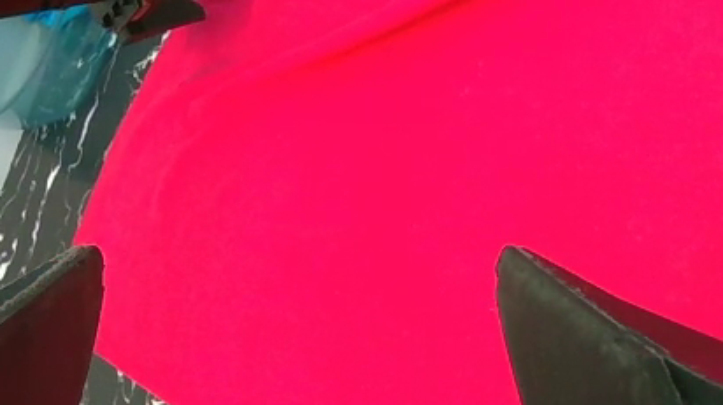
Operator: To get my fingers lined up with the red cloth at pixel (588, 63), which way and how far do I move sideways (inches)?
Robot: right: 5.9 in
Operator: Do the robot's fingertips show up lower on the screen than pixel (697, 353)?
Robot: no
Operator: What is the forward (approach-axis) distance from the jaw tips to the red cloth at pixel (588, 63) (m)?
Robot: about 0.191 m
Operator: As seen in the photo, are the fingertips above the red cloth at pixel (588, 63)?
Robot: no
